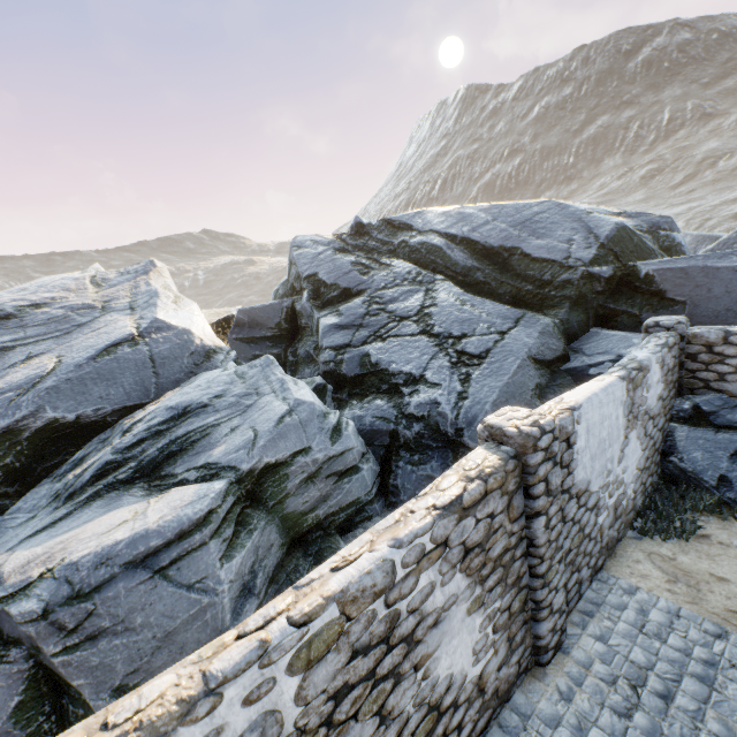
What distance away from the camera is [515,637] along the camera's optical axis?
4.36 meters

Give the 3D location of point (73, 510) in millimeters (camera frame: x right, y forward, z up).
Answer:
(-5267, 6570, -2536)

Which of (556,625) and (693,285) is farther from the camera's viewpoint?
(693,285)

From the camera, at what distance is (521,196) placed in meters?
68.1

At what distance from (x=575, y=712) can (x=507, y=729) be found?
0.81 metres

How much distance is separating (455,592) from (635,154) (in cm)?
7735

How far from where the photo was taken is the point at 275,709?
2414mm

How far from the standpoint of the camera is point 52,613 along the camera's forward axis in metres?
4.60

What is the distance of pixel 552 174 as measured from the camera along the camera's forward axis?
66000 millimetres

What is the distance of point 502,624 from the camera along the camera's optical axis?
4.14 metres

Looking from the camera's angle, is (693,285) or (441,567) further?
(693,285)

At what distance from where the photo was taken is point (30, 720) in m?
4.62

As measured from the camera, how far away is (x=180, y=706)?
208 centimetres

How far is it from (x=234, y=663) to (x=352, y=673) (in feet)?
3.34

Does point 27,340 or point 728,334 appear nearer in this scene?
point 728,334

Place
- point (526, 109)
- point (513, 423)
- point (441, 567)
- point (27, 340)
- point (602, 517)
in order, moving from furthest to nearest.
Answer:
point (526, 109), point (27, 340), point (602, 517), point (513, 423), point (441, 567)

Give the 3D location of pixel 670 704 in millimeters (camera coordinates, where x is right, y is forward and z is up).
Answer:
(3377, 4117, -3751)

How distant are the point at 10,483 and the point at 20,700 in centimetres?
552

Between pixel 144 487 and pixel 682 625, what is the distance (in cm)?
850

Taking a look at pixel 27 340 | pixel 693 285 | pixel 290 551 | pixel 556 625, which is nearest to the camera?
pixel 556 625

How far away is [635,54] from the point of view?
220 ft

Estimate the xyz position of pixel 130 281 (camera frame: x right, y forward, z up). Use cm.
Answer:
(-901, 1397, 330)

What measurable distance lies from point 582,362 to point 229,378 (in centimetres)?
888
